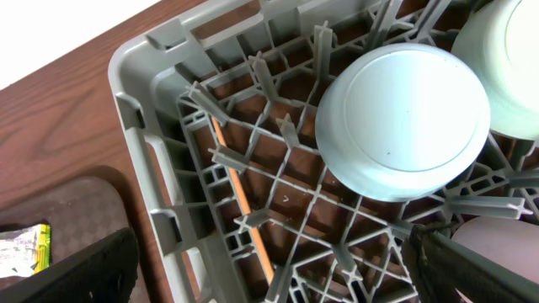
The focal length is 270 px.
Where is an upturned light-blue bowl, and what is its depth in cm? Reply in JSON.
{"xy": [402, 122], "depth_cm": 17.4}
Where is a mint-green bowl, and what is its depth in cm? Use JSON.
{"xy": [514, 68], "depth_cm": 17.3}
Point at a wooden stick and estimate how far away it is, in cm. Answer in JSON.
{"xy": [244, 202], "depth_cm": 25.6}
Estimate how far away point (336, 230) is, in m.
0.26
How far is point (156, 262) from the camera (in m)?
0.28
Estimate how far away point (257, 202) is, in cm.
27.5
